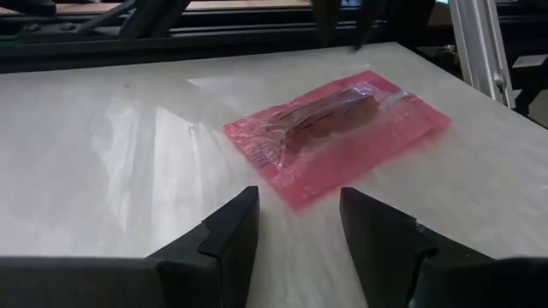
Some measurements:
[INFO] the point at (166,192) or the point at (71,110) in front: point at (166,192)
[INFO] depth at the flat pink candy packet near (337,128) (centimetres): 16
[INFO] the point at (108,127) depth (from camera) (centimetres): 15
